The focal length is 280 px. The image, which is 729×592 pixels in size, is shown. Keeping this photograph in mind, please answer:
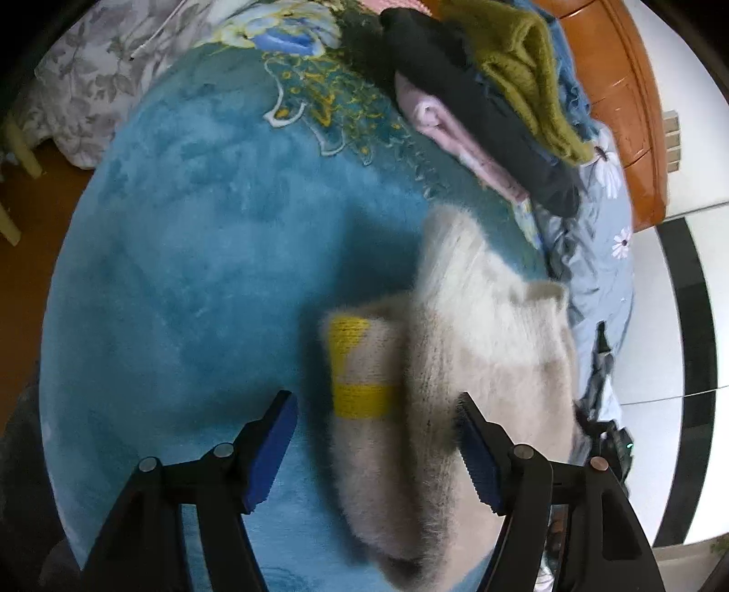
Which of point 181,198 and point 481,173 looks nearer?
point 181,198

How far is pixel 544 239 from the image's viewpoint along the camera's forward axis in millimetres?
489

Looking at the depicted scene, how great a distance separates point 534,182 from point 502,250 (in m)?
0.107

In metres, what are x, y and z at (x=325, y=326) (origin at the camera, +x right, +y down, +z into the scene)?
(-0.023, 0.005, 0.149)

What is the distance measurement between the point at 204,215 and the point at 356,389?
0.111 meters

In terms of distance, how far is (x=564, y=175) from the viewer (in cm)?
29.5

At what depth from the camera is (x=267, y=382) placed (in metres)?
0.124

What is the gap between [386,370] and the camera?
12.5 centimetres

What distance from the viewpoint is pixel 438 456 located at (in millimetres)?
111

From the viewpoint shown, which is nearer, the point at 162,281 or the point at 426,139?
the point at 162,281

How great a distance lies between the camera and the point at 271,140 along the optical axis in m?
0.140

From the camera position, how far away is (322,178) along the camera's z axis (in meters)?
0.161

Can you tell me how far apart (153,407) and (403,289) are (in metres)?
0.164

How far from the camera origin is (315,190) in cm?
15.7

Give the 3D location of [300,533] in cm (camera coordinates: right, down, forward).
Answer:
(-3.6, 11.6, 11.5)

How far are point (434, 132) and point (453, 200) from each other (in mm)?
87

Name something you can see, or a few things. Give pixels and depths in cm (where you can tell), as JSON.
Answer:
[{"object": "fuzzy cream sweater", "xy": [469, 364]}, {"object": "teal blanket", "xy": [182, 255], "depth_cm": 10.5}]
